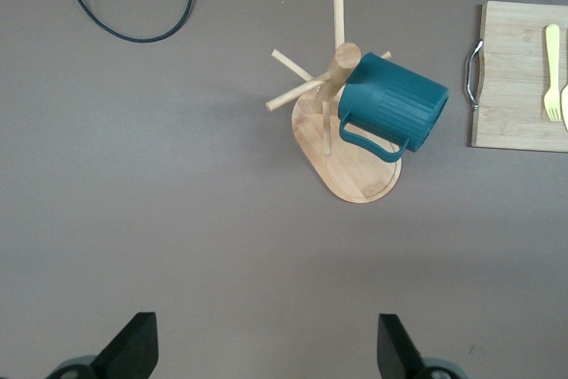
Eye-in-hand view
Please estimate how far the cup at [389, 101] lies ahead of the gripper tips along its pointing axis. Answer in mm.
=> Along the tool axis, the cup at [389, 101] sits beyond the tool tip by 239 millimeters.
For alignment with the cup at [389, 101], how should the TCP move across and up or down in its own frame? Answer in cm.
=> The alignment correction needed for the cup at [389, 101] in the gripper frame is 11.3 centimeters right and 13.9 centimeters up.
